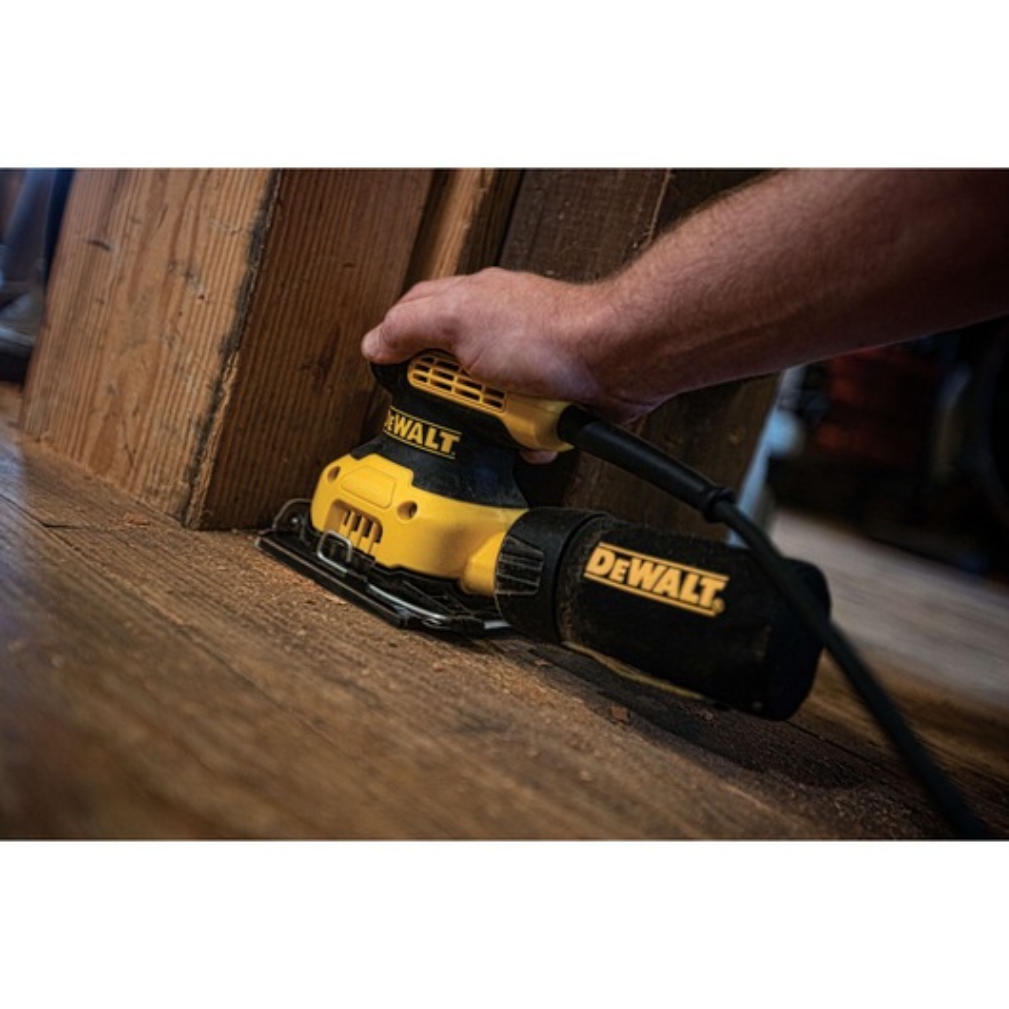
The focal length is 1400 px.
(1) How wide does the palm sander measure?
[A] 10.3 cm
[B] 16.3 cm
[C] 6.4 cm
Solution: A
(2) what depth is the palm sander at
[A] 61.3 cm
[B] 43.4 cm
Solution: A
